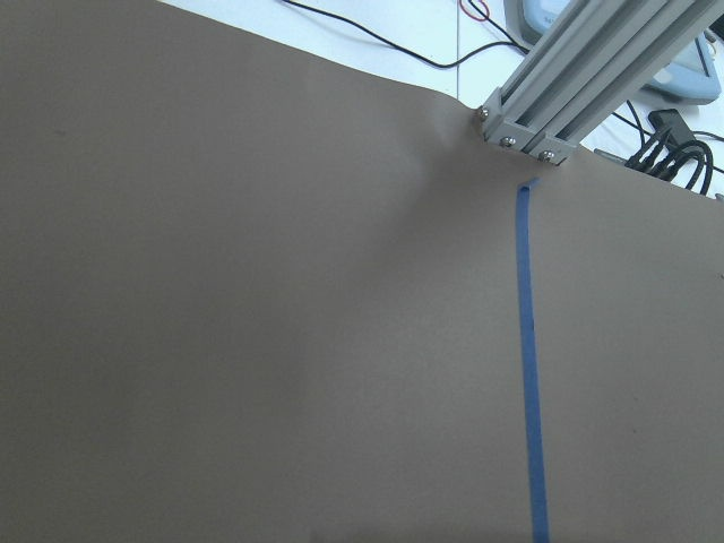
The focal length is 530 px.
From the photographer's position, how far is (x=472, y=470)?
0.272m

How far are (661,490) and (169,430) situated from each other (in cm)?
27.9

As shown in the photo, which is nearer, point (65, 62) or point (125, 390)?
point (125, 390)

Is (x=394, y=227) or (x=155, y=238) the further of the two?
(x=394, y=227)

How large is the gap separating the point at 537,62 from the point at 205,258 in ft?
0.761

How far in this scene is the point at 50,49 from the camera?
0.283m

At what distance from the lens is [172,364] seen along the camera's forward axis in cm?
23.9

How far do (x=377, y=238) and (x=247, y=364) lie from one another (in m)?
0.107

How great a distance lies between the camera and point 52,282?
0.773 ft

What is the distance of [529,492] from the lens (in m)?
0.278

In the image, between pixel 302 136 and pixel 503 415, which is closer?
pixel 503 415

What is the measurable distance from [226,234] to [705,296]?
35.1 cm

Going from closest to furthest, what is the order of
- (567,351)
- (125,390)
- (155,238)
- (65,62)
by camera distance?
(125,390) → (155,238) → (65,62) → (567,351)

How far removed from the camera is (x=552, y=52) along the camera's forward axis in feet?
1.016

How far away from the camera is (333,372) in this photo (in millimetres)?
265

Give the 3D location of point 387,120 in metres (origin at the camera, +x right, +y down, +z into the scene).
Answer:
(0.017, -0.102, 0.349)

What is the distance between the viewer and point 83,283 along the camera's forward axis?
240 millimetres

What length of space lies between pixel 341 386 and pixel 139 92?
0.640 ft

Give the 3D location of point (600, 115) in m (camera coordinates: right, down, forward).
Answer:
(0.153, -0.102, 0.338)

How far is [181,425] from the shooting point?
0.230 m

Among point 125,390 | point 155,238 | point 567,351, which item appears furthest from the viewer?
point 567,351

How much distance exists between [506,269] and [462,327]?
2.21 inches

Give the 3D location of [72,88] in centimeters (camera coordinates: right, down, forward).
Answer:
(-15.3, -9.8, 27.8)
